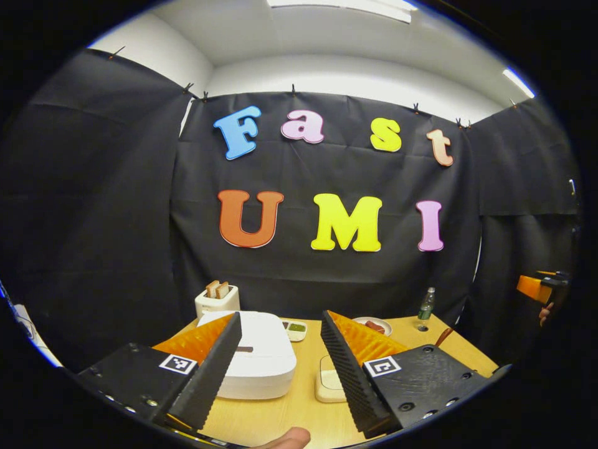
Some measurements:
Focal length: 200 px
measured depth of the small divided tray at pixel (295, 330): 705 millimetres
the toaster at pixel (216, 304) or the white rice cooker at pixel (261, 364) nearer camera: the white rice cooker
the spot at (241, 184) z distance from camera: 935 millimetres
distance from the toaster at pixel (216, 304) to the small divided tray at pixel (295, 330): 342 millimetres
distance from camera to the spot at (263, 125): 944 millimetres
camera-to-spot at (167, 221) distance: 854 millimetres
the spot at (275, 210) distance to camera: 942 millimetres
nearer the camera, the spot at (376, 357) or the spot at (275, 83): the spot at (376, 357)
